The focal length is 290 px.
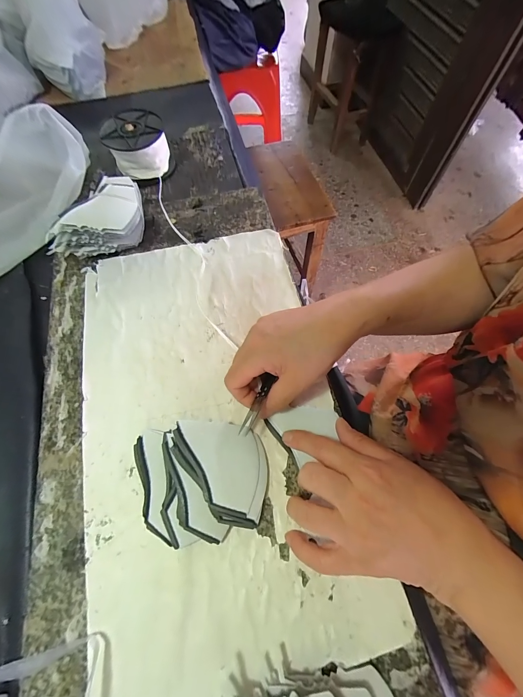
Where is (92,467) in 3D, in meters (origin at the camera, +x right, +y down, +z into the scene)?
(-0.161, 0.113, 0.279)

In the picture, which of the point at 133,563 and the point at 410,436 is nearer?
the point at 133,563

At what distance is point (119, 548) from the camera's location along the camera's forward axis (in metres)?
0.25

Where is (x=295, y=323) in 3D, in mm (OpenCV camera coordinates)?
(30, -22, 255)

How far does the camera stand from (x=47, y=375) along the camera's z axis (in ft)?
1.04

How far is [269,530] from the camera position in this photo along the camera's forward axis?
257 mm

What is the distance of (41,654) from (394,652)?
10.50 inches

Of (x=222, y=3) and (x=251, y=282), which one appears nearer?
(x=251, y=282)

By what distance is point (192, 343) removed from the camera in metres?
0.33

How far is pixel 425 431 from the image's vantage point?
0.33m

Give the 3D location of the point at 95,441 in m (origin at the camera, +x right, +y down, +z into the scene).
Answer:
(-0.163, 0.091, 0.288)

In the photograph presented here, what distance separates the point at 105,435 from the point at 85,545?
0.301 feet

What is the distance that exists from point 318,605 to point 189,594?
0.340 ft

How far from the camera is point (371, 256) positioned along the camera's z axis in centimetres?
134.6

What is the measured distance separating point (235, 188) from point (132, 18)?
63.6 cm

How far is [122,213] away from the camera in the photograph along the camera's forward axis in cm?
35.5

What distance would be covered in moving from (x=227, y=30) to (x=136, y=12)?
17.76 inches

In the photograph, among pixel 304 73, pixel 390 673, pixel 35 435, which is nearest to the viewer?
pixel 390 673

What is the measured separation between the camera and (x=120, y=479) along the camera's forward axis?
27.4 cm

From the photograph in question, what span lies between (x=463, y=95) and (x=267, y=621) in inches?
63.76

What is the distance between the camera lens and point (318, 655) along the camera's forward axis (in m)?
0.22

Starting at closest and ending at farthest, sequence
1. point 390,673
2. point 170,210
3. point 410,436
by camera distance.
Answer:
point 390,673
point 410,436
point 170,210

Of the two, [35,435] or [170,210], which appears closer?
[35,435]
